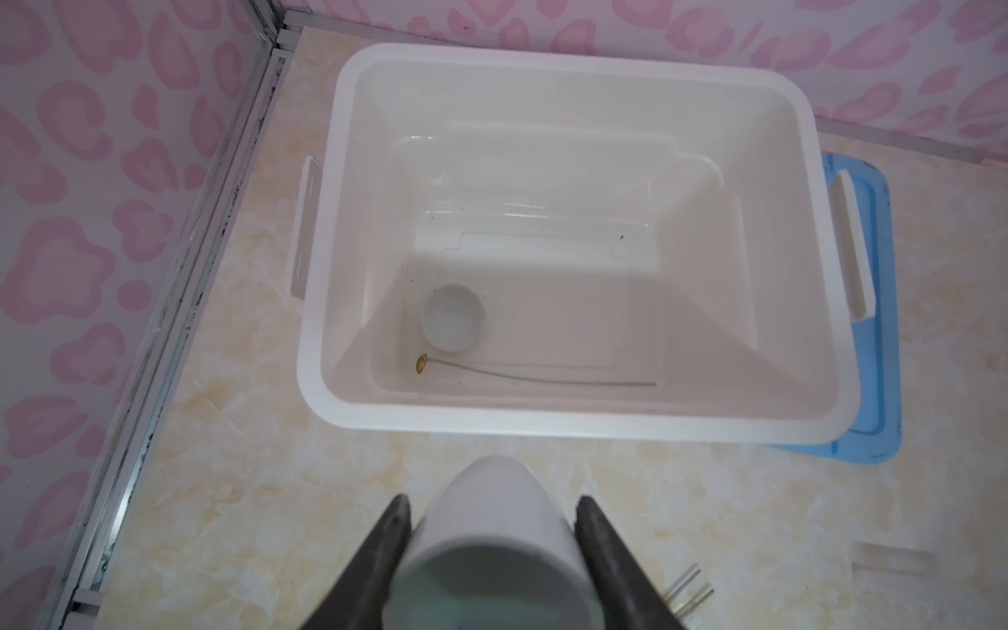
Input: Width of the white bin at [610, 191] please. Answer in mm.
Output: 236 mm
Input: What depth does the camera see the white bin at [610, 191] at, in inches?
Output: 14.3 in
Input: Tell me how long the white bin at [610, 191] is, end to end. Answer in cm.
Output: 34.6 cm
